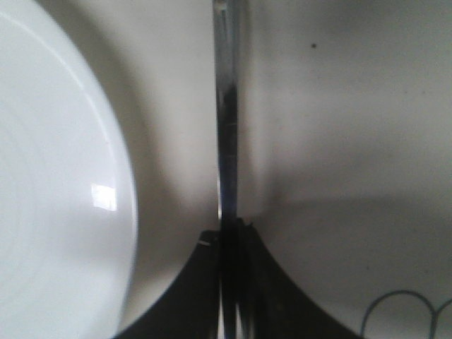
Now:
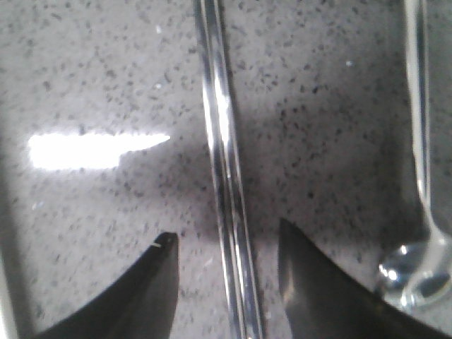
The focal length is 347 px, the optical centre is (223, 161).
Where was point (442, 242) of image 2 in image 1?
out of view
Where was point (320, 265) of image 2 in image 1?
on the gripper
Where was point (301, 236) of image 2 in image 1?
on the gripper
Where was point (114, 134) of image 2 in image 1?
out of view
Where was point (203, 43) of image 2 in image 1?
out of view
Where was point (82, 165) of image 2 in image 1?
out of view
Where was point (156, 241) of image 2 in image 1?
on the gripper
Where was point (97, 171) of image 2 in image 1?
out of view
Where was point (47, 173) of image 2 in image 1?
out of view
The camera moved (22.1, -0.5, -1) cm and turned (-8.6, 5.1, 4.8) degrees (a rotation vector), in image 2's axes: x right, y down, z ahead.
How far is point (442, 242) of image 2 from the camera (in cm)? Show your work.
In image 1: out of view, so can't triangulate
Depth by eye ≈ 14.6 cm
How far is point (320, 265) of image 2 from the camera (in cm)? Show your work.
In image 1: it moves with the camera, so can't triangulate
Depth by eye ≈ 8.8 cm
